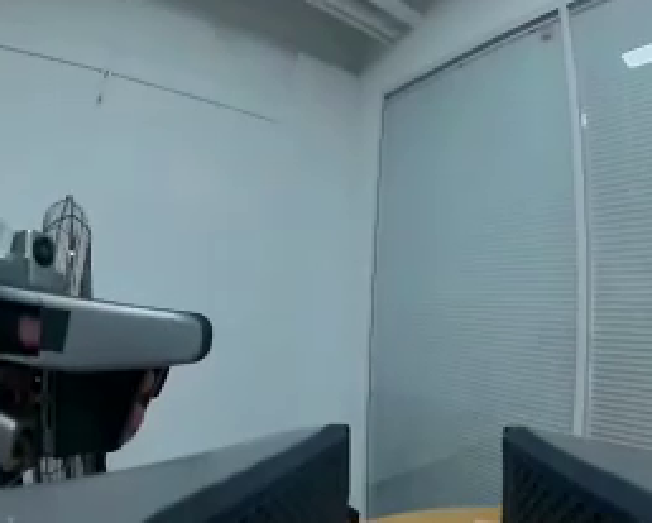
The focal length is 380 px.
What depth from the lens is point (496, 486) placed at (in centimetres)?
124.4

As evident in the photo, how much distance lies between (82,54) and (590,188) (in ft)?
7.146

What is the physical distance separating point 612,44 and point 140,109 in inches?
77.79

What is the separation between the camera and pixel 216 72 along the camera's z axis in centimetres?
186.4

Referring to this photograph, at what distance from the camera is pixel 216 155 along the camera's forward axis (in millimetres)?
1859

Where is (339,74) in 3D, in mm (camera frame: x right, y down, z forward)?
(51, -1159, 2230)

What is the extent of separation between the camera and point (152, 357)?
183 millimetres

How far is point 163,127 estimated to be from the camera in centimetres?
173.9

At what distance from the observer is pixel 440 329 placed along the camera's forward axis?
155.4 centimetres

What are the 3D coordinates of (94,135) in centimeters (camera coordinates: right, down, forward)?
(-104.3, -53.0, 159.1)

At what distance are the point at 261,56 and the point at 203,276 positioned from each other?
4.001ft

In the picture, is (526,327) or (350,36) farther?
(350,36)

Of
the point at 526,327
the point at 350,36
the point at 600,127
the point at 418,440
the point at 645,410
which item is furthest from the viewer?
the point at 350,36

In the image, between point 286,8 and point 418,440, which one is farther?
point 286,8

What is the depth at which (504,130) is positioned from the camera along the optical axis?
132.5 cm

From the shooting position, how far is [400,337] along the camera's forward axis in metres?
1.767

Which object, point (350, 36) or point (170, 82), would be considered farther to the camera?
point (350, 36)

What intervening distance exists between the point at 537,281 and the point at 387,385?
934mm

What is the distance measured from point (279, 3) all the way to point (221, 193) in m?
1.227

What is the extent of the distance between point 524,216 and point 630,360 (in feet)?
2.013

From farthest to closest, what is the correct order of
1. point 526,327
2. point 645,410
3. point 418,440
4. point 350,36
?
point 350,36 → point 418,440 → point 526,327 → point 645,410

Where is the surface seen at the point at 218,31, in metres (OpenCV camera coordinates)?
(-0.621, -1.202, 1.867)

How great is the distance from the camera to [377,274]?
1.953m
